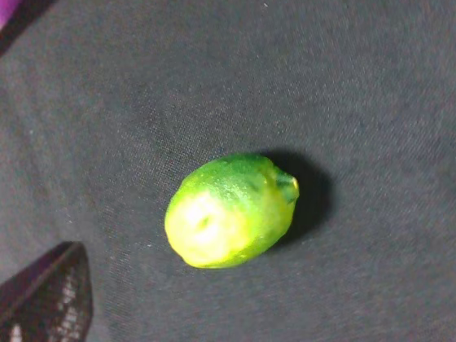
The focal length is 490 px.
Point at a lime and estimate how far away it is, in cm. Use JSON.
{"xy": [230, 209], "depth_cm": 27.1}
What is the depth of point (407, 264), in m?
0.312
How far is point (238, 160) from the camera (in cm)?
28.5
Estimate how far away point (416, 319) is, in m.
0.315
